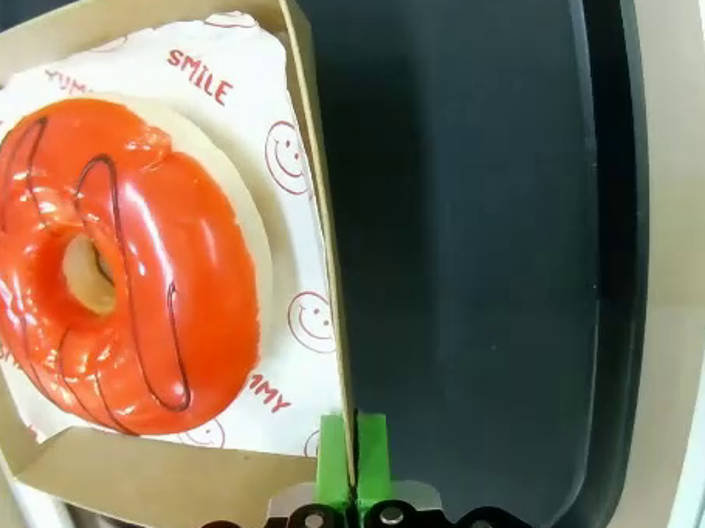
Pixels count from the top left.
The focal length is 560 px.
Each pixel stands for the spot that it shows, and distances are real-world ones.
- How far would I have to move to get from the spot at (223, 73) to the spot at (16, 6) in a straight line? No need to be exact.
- 16 cm
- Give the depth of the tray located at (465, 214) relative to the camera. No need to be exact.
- 18 cm
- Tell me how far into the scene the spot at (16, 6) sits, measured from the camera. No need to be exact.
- 20 cm
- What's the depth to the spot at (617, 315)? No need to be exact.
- 17 cm
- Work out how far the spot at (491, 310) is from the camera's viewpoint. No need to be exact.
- 19 cm
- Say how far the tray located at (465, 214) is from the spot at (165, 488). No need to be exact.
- 13 cm
